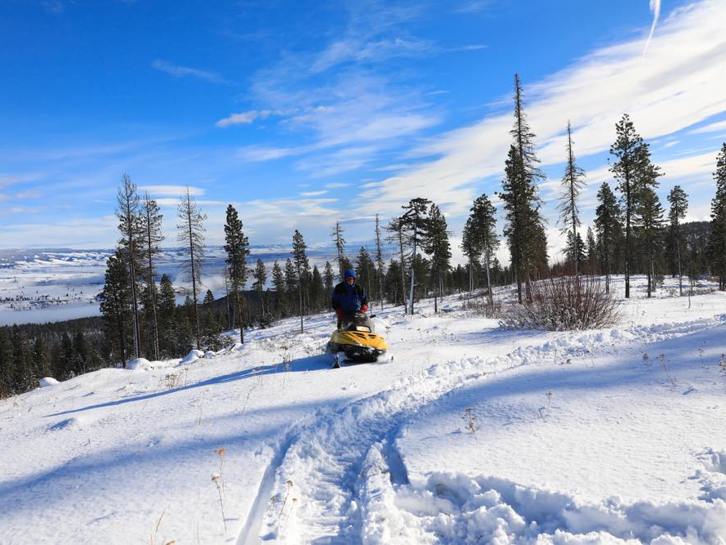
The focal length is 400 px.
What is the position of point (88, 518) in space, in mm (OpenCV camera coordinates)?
(-2171, 1948, 3145)

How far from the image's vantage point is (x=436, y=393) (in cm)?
622

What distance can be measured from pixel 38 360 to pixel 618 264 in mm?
87171

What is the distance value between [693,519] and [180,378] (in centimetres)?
990

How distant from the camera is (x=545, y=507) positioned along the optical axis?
286 cm

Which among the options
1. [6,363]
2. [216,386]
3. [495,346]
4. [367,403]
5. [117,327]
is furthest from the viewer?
[6,363]

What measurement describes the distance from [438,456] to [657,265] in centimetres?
7506

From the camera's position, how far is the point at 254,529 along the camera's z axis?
2.99m

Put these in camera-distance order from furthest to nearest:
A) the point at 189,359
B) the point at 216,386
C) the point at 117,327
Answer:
the point at 117,327
the point at 189,359
the point at 216,386

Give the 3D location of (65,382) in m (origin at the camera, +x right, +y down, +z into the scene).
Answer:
(-8.90, 3.31, 11.91)

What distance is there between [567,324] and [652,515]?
33.4 ft

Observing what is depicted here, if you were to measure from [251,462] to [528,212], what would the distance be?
28872mm

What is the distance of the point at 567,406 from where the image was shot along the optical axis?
4.59 m

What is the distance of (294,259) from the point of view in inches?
2015

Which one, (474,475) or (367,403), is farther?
(367,403)

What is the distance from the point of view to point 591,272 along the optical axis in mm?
10955

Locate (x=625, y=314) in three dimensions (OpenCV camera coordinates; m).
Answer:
(9.12, 1.46, 13.76)

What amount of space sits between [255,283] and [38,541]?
52.1 meters

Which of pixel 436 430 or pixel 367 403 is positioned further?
pixel 367 403

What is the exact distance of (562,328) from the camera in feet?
38.6

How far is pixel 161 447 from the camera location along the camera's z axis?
15.0 ft

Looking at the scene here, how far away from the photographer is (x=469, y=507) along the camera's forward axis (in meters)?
3.07

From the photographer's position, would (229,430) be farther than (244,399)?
No
